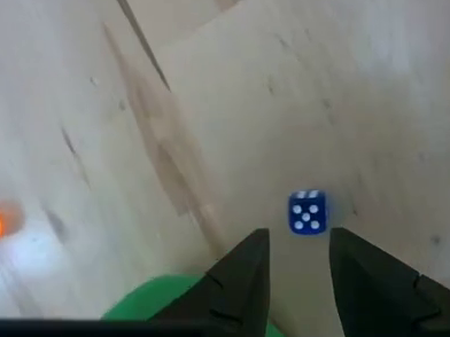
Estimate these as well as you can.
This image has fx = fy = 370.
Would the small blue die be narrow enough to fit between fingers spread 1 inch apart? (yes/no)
Yes

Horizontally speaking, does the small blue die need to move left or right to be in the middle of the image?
Left

